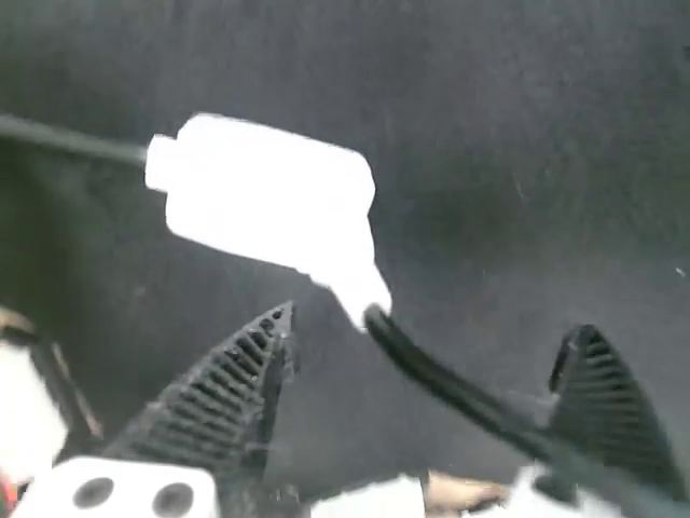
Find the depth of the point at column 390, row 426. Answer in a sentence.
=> The point at column 390, row 426 has a depth from the camera of 8.0 inches.
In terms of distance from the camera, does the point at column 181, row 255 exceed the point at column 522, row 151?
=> yes
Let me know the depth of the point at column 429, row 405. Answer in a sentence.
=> The range from the camera to the point at column 429, row 405 is 7.7 inches.
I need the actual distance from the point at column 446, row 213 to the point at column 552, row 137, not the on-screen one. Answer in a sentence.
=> Going straight from the point at column 446, row 213 to the point at column 552, row 137 covers 1.4 inches.
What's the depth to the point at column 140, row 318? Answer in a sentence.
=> By my estimate, the point at column 140, row 318 is 6.8 inches from the camera.
